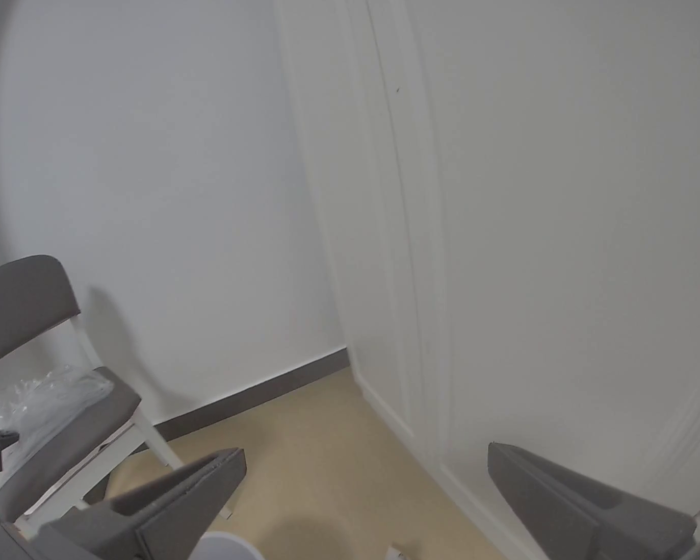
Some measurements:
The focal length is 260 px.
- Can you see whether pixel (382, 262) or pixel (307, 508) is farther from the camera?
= pixel (307, 508)
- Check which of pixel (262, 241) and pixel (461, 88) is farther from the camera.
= pixel (262, 241)
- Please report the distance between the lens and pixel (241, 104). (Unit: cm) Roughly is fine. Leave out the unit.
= 71
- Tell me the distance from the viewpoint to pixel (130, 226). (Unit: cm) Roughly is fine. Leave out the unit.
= 66
